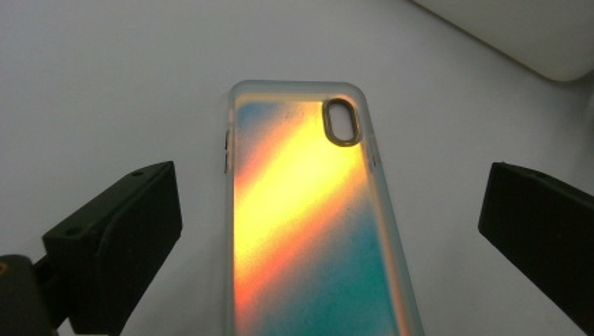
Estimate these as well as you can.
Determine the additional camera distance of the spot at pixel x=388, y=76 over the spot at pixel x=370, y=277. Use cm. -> Roughly 6.5 centimetres.
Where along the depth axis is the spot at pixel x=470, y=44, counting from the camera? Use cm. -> Roughly 22.5 centimetres.
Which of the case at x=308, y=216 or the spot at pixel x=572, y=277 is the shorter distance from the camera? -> The spot at pixel x=572, y=277.
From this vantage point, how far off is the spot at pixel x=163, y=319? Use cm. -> Roughly 11.0 centimetres.
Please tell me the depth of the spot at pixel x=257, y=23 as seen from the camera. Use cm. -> Roughly 20.2 centimetres.
